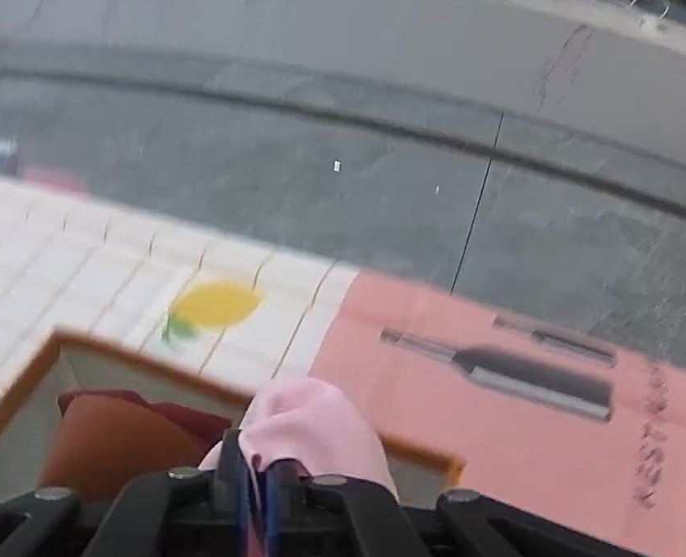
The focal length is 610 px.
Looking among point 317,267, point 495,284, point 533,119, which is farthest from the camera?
point 533,119

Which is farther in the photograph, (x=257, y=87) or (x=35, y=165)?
(x=257, y=87)

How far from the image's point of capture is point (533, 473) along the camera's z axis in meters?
0.357

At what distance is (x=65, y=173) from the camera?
130.4cm

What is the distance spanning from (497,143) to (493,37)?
270 mm

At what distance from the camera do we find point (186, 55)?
173.4 centimetres

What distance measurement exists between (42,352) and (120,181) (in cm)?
107.7

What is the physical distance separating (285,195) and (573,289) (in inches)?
23.40

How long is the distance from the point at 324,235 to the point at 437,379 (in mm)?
766

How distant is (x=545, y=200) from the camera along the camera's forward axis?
4.127ft

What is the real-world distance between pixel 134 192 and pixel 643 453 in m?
1.128

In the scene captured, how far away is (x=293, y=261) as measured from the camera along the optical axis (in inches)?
18.91

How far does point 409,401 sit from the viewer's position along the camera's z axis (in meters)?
0.392

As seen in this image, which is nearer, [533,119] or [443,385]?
[443,385]

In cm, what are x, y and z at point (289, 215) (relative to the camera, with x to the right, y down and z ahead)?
(-10.4, -12.3, 119.1)

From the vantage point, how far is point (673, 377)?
0.408 meters

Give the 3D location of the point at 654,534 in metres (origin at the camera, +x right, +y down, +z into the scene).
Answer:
(0.202, 0.156, 0.326)

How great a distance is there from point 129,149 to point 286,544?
1413 mm

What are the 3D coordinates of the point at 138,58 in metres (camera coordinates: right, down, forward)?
(-0.617, -0.692, 1.739)

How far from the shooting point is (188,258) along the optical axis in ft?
1.575

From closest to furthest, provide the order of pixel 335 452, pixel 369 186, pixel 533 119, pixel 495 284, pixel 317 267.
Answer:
pixel 335 452, pixel 317 267, pixel 495 284, pixel 369 186, pixel 533 119

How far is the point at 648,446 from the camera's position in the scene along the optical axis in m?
0.369

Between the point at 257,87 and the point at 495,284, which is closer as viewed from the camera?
the point at 495,284
